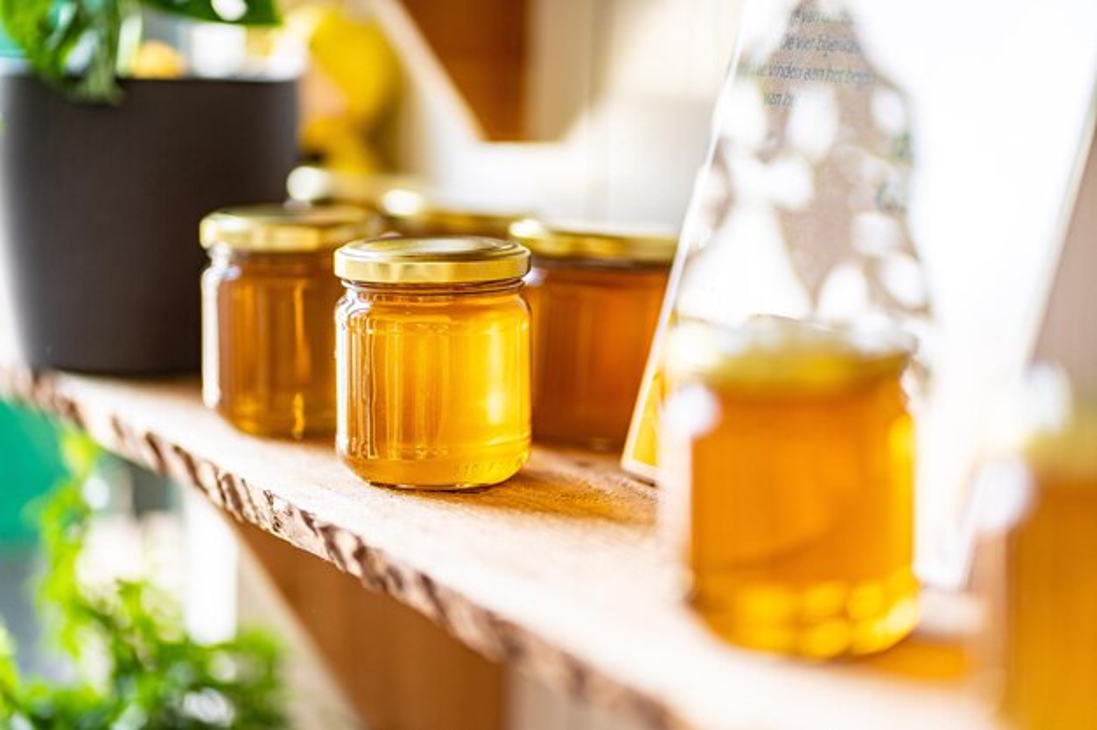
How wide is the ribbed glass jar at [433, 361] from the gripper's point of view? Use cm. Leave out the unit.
6.4

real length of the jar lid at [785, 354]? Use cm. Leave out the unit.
6.8

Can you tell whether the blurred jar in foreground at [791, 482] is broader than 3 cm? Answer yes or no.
Yes

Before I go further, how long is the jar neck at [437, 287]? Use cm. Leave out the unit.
5.9

